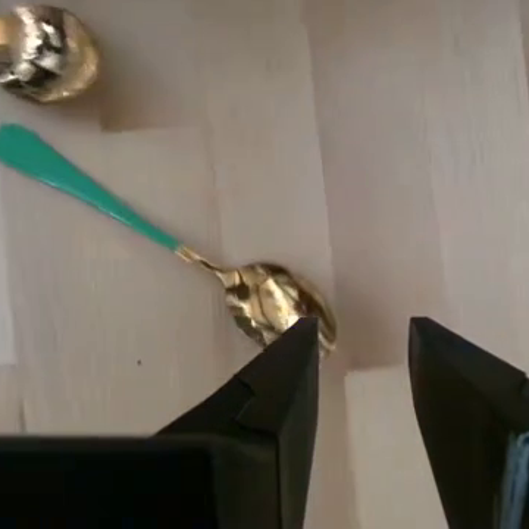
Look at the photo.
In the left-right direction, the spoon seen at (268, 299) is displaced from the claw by 3 centimetres left.
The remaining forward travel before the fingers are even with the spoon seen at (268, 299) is 8 centimetres.
